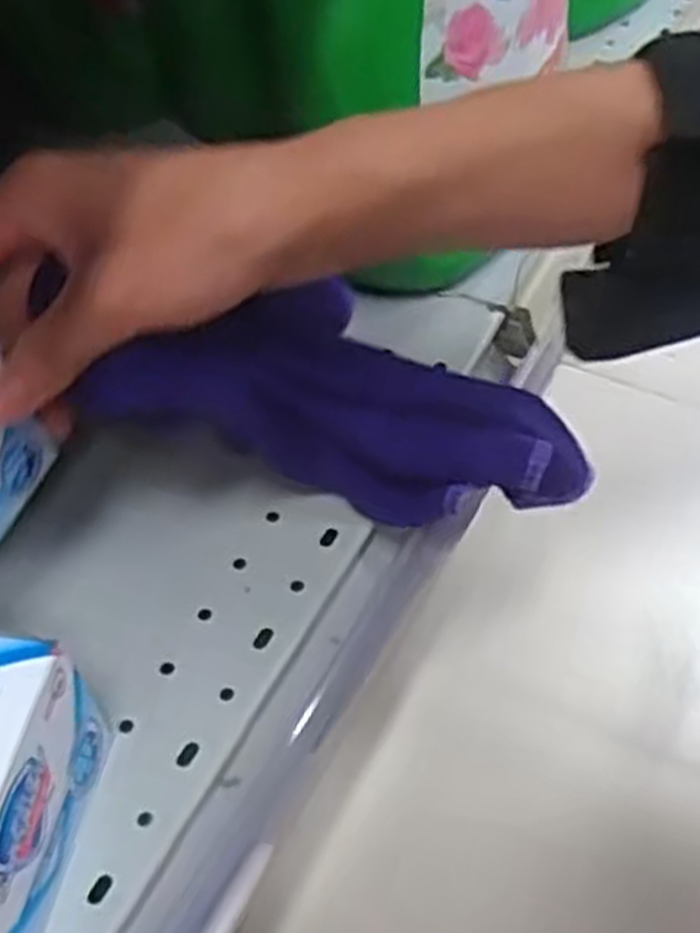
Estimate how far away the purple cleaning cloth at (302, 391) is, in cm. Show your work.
Endpoints: (145, 337), (586, 494)
Physical size ≈ 17.6 cm
Size in the image = √((586 - 145)² + (494 - 337)²) = 468 px
Focal length ≈ 1040 px
Depth = focal length · physical size / size in the image = 1040 · 17.6 / 468 = 39.1 cm
